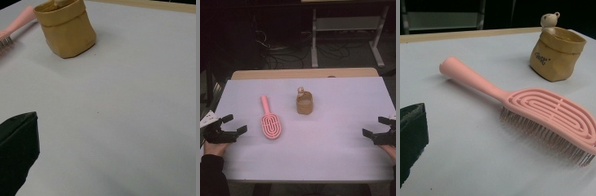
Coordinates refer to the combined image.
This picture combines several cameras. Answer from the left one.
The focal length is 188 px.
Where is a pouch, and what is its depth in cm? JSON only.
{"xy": [66, 29], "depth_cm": 28.1}
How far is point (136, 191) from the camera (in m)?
0.154
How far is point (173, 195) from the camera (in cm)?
14.7
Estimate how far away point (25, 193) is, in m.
0.170
